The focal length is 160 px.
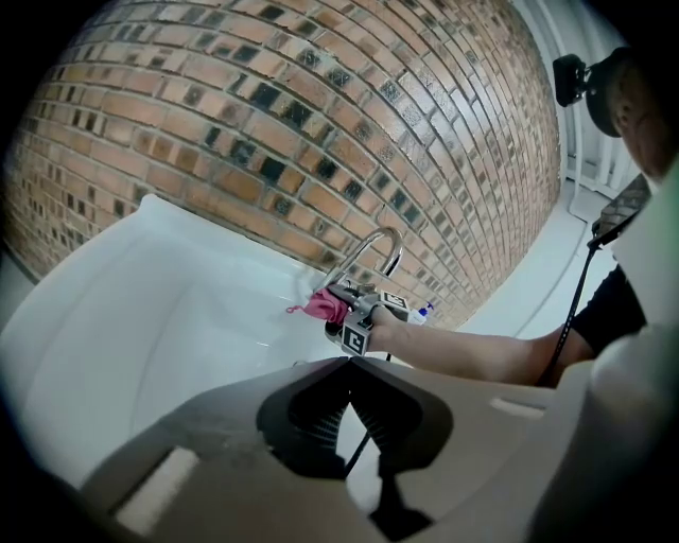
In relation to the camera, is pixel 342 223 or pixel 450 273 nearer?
pixel 342 223

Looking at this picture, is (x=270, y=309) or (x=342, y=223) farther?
(x=342, y=223)

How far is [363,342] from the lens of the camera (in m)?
0.25

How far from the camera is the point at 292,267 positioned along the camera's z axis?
41.6cm

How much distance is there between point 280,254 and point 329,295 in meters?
0.17

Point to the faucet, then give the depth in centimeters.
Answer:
(397, 254), 26.4 centimeters

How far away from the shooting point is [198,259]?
0.27 m

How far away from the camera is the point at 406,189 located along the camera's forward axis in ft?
1.27

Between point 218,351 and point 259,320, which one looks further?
point 259,320

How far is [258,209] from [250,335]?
0.28m

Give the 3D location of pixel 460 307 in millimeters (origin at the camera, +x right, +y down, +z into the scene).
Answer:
(810, 225, 940)

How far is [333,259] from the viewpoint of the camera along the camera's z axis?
462mm

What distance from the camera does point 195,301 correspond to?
0.780 feet

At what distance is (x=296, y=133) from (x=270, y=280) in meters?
0.33

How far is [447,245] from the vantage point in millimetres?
555

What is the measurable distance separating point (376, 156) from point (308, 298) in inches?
15.39

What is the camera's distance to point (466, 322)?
3.615 feet

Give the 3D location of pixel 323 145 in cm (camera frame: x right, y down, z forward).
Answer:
(-4.1, -27.2, 28.4)
